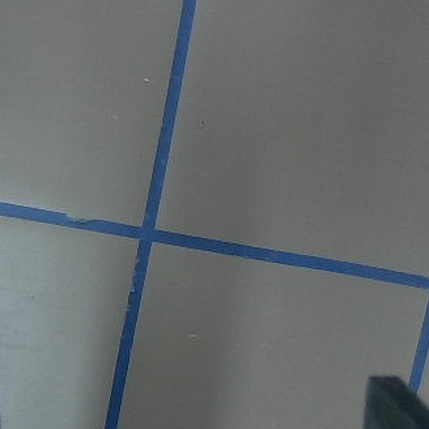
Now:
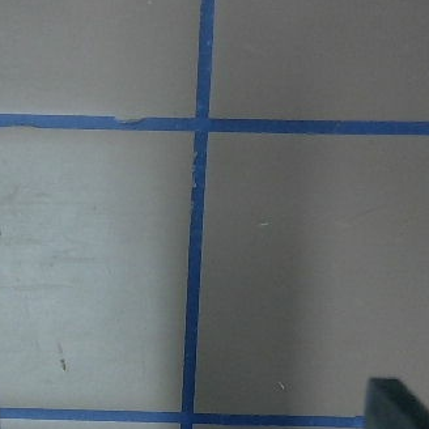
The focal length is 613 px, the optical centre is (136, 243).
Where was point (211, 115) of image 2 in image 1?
[157, 227]
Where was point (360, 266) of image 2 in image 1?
[277, 387]
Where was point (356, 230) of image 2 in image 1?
[277, 353]
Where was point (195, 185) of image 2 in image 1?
[133, 289]
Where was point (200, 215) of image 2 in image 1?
[134, 318]
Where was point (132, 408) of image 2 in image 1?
out of view
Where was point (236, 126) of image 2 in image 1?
[178, 240]
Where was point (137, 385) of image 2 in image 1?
out of view
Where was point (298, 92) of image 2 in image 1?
[239, 218]
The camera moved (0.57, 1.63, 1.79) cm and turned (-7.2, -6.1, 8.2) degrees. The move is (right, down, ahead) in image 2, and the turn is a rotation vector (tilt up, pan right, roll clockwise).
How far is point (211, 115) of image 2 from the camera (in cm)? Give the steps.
Same point in image 1: (157, 227)
Lens distortion: small
Corrected for the turn = (157, 227) rotated by (7.2, 6.1, -8.2) degrees = (215, 141)
Disparity in y = 141 − 115 = 26 px
Pixels from centre = 141 − 243 = -102 px
Depth = (focal length × move down − pixels from centre × move ahead) ÷ disparity = (613 × 1.63 − (-102) × 1.79) ÷ 26 = (999.19 − (-182.58)) ÷ 26 = 1181.77 ÷ 26 = 45.5 cm
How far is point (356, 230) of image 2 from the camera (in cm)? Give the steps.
Same point in image 1: (277, 353)
Lens distortion: small
Corrected for the turn = (277, 353) rotated by (7.2, 6.1, -8.2) degrees = (354, 251)
Disparity in y = 251 − 230 = 21 px
Pixels from centre = 251 − 243 = 8 px
Depth = (focal length × move down − pixels from centre × move ahead) ÷ disparity = (613 × 1.63 − 8 × 1.79) ÷ 21 = (999.19 − 14.32) ÷ 21 = 984.87 ÷ 21 = 46.9 cm
